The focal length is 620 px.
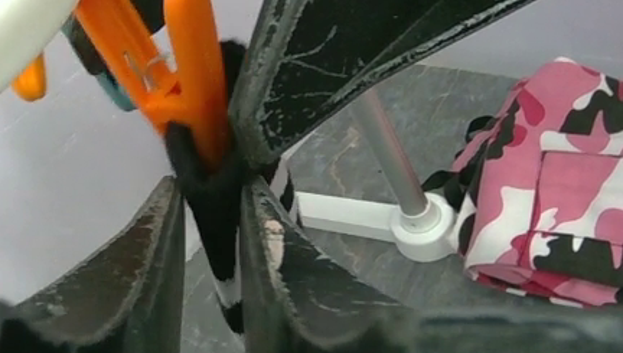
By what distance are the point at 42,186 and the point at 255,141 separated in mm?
526

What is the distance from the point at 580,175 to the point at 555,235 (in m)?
0.054

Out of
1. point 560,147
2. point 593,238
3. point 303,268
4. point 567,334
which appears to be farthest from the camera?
point 560,147

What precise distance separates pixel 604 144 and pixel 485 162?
8.7cm

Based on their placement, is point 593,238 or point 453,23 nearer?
point 453,23

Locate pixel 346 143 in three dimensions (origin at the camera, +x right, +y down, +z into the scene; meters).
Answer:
(0.037, -0.039, 0.728)

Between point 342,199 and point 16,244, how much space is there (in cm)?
32.1

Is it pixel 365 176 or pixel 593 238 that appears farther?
pixel 365 176

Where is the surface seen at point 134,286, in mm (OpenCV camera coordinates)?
(-24, 15, 83)

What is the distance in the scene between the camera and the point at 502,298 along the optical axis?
525 mm

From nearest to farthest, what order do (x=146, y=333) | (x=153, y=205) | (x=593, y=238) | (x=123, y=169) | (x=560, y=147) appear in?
(x=146, y=333), (x=153, y=205), (x=593, y=238), (x=560, y=147), (x=123, y=169)

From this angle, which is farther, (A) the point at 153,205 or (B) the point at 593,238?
(B) the point at 593,238

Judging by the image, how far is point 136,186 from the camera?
2.128ft

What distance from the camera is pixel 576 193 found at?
49.2 cm

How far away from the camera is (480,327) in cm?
3.5

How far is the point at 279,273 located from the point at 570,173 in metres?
0.456

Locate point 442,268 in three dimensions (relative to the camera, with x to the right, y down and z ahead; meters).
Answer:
(0.108, 0.077, 0.565)

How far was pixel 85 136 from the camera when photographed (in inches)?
23.34

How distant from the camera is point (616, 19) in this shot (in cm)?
62.5

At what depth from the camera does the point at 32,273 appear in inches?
23.34

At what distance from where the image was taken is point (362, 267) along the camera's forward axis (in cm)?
59.6

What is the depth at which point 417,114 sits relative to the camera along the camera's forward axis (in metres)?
0.719
